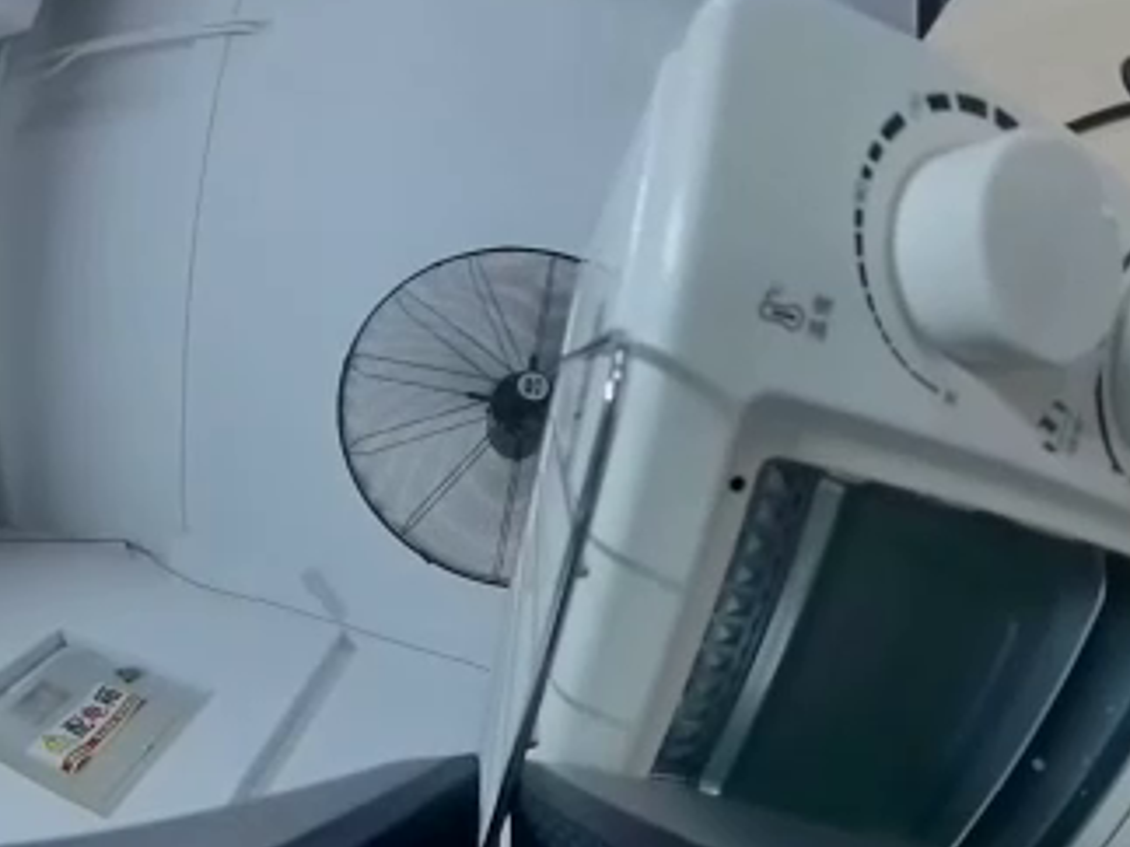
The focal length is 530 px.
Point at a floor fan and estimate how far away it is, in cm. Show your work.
Position in the image: (463, 411)
Edges: (409, 546), (476, 249)
Apparent size = √((476 - 409)² + (546 - 249)²) = 304 px
Actual size ≈ 64.4 cm
Depth = focal length × actual size / apparent size = 530 × 64.4 / 304 = 112.3 cm
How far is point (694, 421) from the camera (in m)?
0.09
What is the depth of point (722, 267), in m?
0.07
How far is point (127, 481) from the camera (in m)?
1.63
